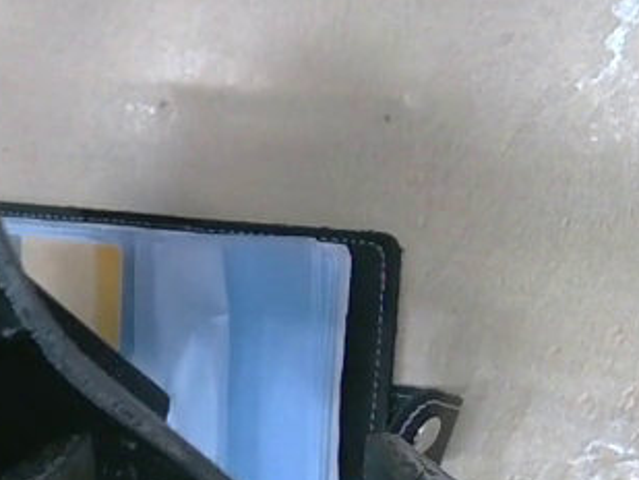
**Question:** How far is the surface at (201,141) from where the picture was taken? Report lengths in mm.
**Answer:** About 263 millimeters.

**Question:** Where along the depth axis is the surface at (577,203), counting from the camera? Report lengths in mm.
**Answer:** About 227 millimeters.

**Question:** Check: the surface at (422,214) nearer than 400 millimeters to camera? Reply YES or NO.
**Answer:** YES.

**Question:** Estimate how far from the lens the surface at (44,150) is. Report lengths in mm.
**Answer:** About 282 millimeters.

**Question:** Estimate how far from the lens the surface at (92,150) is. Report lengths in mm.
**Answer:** About 276 millimeters.

